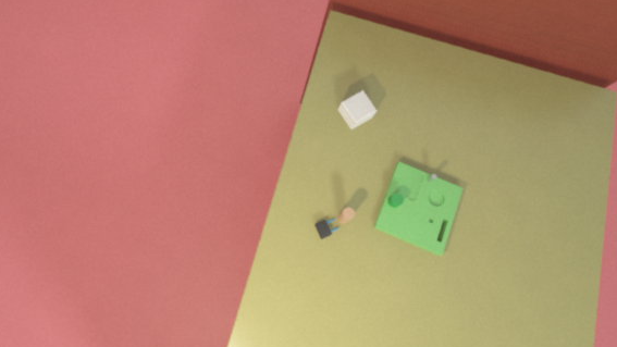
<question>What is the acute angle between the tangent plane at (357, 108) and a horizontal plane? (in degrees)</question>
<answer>0 deg</answer>
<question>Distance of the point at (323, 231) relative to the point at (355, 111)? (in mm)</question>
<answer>258 millimetres</answer>
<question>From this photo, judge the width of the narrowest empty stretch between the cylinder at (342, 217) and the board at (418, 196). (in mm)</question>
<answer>54 millimetres</answer>
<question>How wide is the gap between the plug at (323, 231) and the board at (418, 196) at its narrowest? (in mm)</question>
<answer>74 millimetres</answer>
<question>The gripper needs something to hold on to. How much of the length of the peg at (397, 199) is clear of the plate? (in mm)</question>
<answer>26 millimetres</answer>
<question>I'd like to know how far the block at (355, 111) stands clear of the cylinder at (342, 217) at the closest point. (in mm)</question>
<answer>183 millimetres</answer>
